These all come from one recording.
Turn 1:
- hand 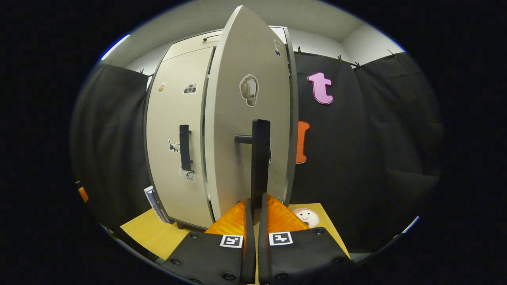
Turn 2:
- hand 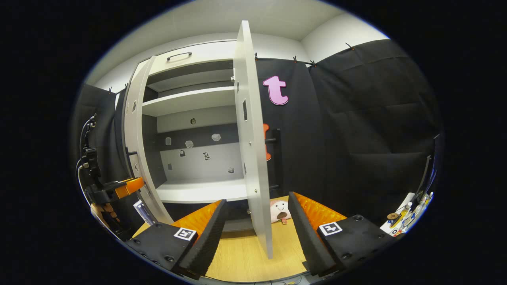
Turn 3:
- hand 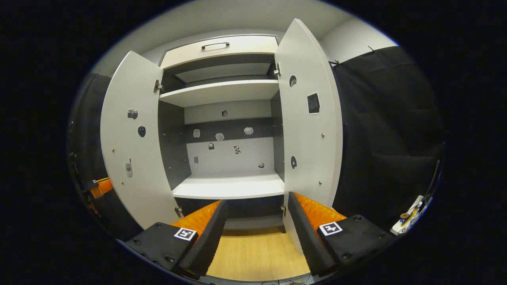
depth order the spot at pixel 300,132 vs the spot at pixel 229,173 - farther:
The spot at pixel 229,173
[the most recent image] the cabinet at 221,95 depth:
51.6 cm
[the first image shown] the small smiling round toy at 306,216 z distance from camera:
31.0 cm
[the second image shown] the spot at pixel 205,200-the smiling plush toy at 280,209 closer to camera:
The spot at pixel 205,200
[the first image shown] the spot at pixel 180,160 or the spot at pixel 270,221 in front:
The spot at pixel 270,221
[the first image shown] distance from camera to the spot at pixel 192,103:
20.9 cm
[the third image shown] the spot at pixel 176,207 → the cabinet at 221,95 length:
59.8 cm
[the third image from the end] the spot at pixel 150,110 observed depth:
22.2 cm
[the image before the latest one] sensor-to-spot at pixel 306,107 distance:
92.8 cm
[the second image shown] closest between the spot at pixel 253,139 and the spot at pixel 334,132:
The spot at pixel 253,139
